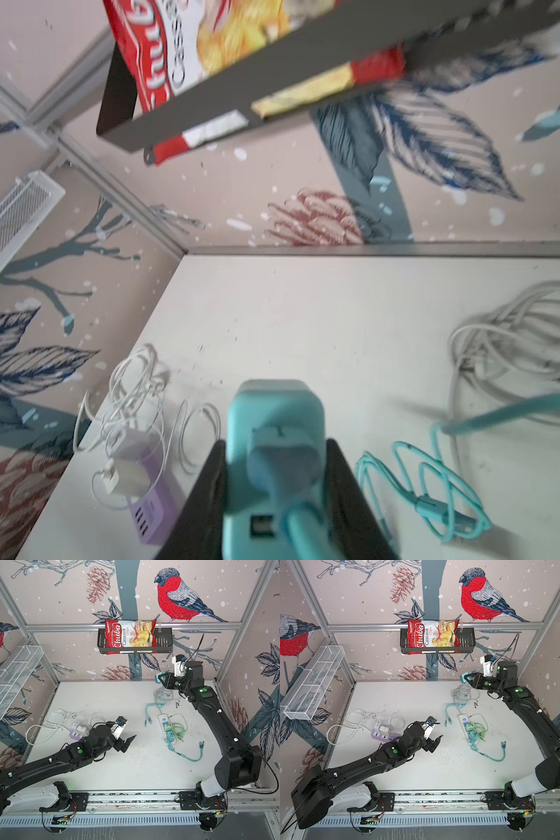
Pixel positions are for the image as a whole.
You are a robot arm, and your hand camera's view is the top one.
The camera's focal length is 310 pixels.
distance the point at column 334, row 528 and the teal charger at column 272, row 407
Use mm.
approx. 27 millimetres

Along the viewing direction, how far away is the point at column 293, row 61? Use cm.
approx. 19.1 centimetres

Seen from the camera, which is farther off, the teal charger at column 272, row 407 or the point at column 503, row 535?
the point at column 503, row 535

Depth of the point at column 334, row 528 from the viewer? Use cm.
approx. 6.5 centimetres

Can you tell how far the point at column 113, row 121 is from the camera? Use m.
approx. 0.350 metres

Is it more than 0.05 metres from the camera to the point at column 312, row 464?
yep

